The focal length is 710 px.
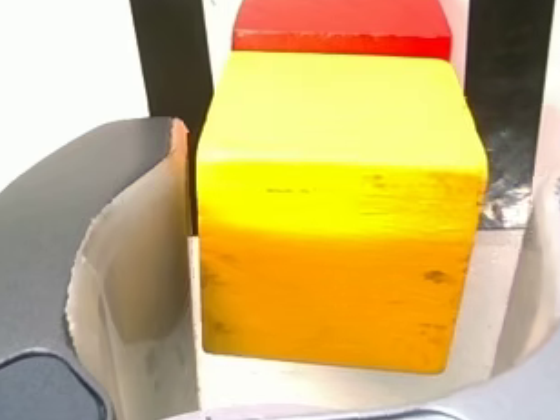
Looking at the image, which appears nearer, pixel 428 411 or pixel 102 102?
pixel 428 411

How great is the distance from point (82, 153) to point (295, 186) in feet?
0.10

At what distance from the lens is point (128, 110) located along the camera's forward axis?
0.19m

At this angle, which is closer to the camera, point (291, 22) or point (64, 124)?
point (291, 22)

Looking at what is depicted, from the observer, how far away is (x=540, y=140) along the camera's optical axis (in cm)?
18.7

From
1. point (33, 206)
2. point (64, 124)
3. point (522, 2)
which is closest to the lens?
point (33, 206)

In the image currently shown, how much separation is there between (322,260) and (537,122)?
0.342 feet

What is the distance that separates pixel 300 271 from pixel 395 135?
0.02 meters

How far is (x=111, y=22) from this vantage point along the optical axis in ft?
0.57

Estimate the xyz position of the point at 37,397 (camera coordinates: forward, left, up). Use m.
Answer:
(0.067, 0.024, -0.018)

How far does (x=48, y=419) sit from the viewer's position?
0.214 ft

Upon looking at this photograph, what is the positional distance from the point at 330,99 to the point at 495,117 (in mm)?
85

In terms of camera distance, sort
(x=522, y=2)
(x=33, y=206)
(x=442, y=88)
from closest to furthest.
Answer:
(x=33, y=206) → (x=442, y=88) → (x=522, y=2)

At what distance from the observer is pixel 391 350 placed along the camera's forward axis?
0.11 metres

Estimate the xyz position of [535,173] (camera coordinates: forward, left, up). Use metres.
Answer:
(0.192, -0.065, 0.010)

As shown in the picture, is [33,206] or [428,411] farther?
[33,206]

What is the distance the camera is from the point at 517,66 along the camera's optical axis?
0.18 metres

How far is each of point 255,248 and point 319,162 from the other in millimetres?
16

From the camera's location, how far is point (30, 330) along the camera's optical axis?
7.4cm

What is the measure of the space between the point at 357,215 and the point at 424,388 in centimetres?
15.4

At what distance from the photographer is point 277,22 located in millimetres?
133

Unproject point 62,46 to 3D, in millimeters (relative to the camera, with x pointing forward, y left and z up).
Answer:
(178, 56, 43)

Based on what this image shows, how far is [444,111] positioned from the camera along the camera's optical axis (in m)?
0.11
